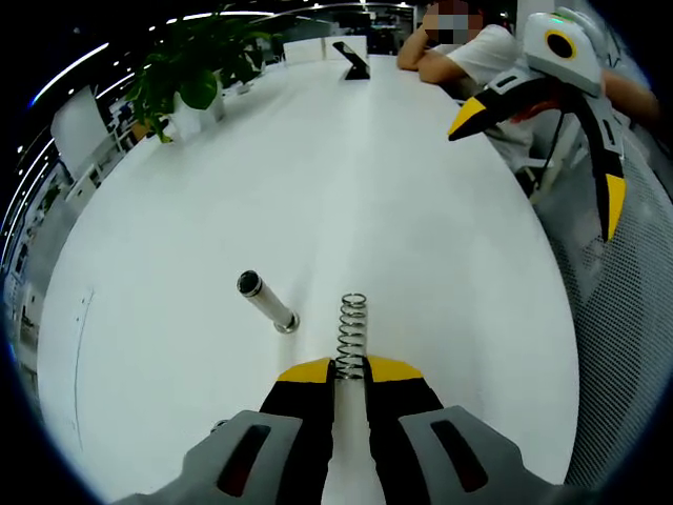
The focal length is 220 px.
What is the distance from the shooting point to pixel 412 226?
178mm

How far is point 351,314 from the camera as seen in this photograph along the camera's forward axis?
0.463 feet

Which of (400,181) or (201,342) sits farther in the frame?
(400,181)

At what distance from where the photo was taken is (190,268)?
6.68 inches

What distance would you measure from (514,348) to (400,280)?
103mm

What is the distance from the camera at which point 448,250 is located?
0.534ft

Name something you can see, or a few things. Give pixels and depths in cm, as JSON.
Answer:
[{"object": "spring", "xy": [351, 326], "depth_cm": 13.7}, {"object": "metal pin", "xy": [265, 301], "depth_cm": 10.0}, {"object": "tabletop", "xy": [420, 209], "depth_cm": 18.8}]

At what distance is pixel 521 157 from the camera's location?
573 mm

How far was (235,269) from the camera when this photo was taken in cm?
16.6

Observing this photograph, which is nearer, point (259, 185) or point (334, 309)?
point (334, 309)

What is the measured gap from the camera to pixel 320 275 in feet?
0.52

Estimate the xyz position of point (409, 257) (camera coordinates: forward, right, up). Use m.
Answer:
(0.162, 0.048, -0.001)

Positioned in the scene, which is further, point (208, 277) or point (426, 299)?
point (208, 277)

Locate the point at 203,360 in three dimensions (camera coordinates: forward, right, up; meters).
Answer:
(0.125, -0.103, -0.076)

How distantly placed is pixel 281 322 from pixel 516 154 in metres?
0.91

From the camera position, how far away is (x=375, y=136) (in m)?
0.27

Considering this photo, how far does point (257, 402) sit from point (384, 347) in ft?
0.29

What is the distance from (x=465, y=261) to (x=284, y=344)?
0.14 metres
